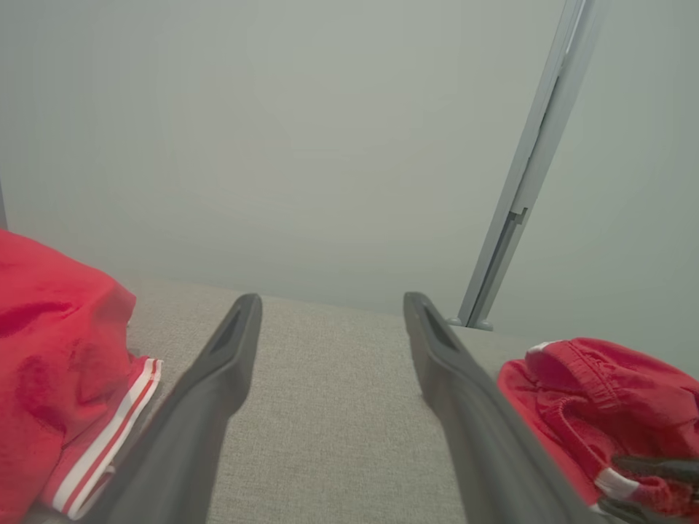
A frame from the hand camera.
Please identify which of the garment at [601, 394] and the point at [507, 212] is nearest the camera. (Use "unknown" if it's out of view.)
The garment at [601, 394] sits closer.
